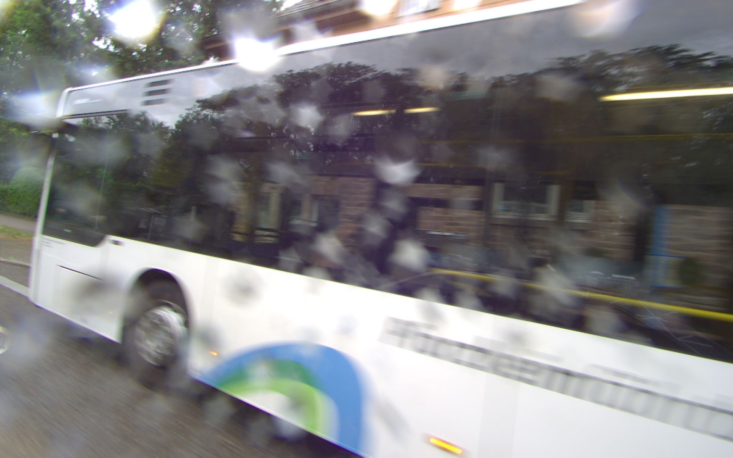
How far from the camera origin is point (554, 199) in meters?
1.76

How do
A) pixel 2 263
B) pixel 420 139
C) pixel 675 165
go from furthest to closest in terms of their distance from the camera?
pixel 2 263, pixel 675 165, pixel 420 139

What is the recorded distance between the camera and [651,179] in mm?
3355

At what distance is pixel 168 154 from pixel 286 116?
1.78 m

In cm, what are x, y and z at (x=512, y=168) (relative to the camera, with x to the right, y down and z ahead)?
(130, -61, 341)

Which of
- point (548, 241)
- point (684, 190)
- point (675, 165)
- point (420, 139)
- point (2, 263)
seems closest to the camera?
point (548, 241)

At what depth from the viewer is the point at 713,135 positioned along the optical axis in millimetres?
2111

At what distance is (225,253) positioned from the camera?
2.82m

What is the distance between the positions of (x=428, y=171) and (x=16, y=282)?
7.38m

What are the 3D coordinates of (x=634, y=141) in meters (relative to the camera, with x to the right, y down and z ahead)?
(1.62, -0.57, 2.29)

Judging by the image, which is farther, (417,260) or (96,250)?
(96,250)

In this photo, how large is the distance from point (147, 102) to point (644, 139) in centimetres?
398

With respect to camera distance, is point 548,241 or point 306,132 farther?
point 306,132

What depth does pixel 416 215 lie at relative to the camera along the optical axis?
2.29 meters

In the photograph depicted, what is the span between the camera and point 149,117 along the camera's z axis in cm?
367

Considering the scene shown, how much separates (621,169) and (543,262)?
2340 millimetres

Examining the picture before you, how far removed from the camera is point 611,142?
2.37m

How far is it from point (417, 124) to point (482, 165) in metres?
2.02

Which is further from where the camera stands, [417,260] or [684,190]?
[684,190]

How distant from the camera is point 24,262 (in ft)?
27.2

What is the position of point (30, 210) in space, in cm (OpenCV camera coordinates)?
(-1599, -131, 1783)

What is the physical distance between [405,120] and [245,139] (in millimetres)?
1439

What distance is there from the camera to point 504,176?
13.2 feet
